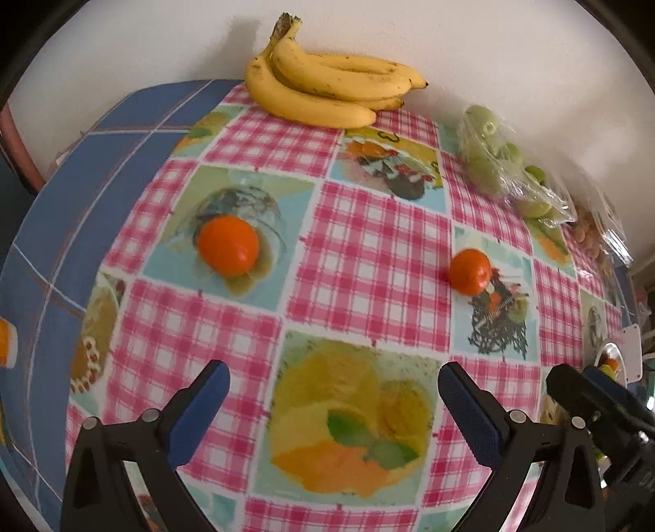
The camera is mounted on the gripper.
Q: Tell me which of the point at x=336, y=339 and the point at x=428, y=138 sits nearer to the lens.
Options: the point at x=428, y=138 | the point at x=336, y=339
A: the point at x=336, y=339
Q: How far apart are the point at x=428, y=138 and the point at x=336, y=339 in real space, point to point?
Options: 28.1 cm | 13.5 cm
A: 28.1 cm
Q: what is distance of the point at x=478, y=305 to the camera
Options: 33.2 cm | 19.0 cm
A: 19.0 cm
